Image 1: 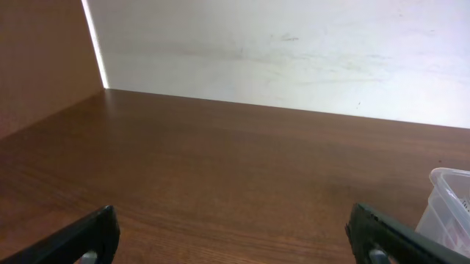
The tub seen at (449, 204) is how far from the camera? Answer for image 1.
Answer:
0.218 m
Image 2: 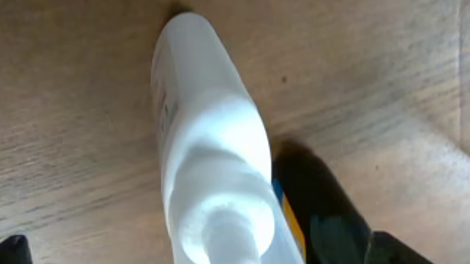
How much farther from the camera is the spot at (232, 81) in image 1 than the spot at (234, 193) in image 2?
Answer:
0.501 m
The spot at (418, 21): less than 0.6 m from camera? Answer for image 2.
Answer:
yes
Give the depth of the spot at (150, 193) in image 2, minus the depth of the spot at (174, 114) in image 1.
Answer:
-0.316 m
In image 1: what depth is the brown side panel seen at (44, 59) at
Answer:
0.526 m
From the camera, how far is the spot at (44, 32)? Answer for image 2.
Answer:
0.203 m
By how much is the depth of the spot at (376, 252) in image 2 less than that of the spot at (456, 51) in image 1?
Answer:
0.383 m
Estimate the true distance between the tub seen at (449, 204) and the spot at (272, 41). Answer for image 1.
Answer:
0.448 m
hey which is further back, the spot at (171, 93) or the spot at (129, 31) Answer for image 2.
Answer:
the spot at (129, 31)
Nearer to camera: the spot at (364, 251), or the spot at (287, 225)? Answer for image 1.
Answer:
the spot at (364, 251)
